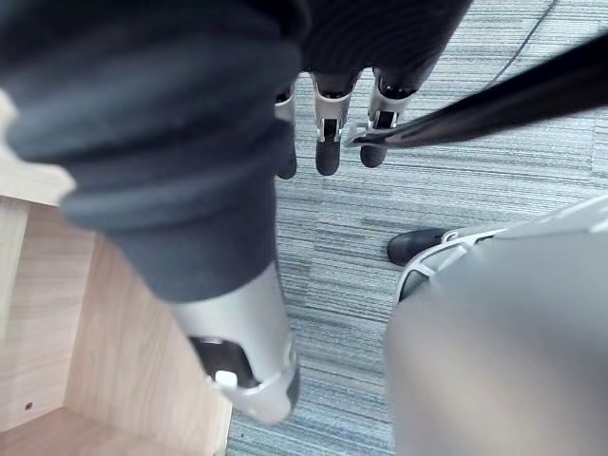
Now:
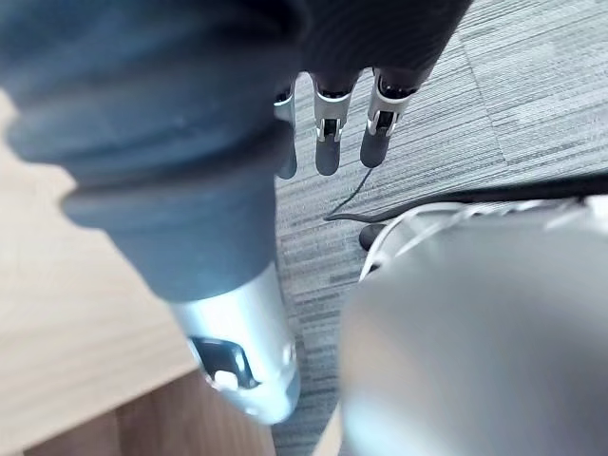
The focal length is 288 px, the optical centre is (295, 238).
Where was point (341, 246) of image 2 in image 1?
[389, 191]
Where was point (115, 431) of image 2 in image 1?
[86, 283]
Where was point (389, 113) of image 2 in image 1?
on the gripper
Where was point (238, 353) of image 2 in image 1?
on the gripper
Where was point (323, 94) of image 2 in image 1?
on the gripper
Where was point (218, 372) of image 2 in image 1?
on the gripper
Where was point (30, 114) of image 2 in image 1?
on the gripper
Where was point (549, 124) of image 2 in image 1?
out of view
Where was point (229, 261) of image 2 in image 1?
on the gripper
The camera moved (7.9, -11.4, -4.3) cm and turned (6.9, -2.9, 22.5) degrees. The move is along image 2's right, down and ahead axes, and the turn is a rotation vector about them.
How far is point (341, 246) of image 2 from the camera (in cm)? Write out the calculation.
Same point in image 1: (389, 191)
Lens distortion: small
Without the rotation = (389, 191) rotated by (-6.9, 2.9, -22.5) degrees = (384, 190)
Shift in y = 190 - 246 = -56 px
Pixels from centre = 190 - 238 = -48 px
Depth = (focal length * move down - pixels from centre * move ahead) / shift = (288 * (-11.4) - (-48) * (-4.3)) / (-56) = (-3283.2 - 206.4) / (-56) = -3489.6 / (-56) = 62.3 cm
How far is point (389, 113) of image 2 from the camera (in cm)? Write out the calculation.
Same point in image 1: it moves with the camera, so can't triangulate
Depth by eye: about 13.5 cm
